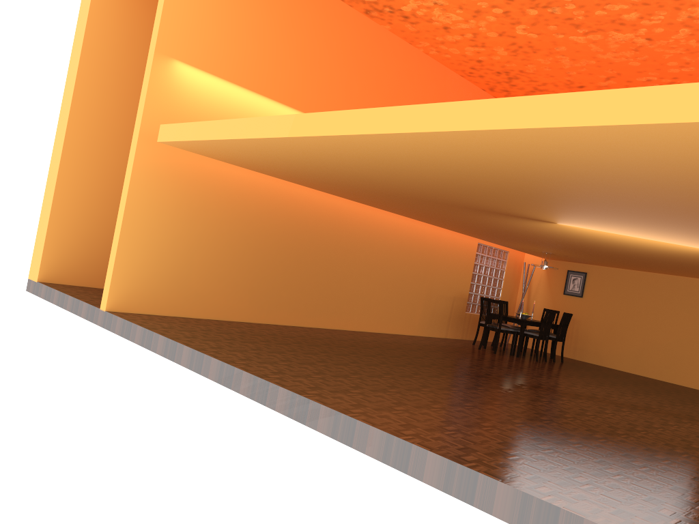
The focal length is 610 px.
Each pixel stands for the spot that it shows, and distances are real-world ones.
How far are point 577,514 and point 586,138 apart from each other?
5.79 ft

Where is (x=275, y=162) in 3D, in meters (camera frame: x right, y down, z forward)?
(-0.70, -0.93, 5.69)

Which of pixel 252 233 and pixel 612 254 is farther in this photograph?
pixel 612 254

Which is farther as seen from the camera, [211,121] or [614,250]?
[614,250]

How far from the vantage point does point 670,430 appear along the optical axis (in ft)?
16.9

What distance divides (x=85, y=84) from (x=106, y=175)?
1.15m

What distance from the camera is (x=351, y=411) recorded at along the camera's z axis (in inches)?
146

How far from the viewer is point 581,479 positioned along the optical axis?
10.4 ft

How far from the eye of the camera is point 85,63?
755 cm

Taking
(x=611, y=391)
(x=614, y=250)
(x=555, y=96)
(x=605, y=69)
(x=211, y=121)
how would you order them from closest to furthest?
1. (x=555, y=96)
2. (x=211, y=121)
3. (x=611, y=391)
4. (x=614, y=250)
5. (x=605, y=69)

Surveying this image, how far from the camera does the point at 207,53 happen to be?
648 centimetres

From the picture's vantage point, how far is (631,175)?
3.59 m

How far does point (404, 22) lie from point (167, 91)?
3456 millimetres

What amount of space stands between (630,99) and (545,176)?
1400 millimetres

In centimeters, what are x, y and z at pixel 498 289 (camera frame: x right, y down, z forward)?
(277, 51, 1124)

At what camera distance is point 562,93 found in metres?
2.91

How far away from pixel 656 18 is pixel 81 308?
7.00 meters

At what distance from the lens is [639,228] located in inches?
219

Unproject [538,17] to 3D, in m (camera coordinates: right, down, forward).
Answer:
(2.23, -2.89, 7.16)

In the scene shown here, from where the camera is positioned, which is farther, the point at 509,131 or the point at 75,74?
the point at 75,74

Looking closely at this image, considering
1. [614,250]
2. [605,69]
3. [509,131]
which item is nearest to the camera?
[509,131]

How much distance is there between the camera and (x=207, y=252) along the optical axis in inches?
267

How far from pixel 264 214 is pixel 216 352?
2713 mm
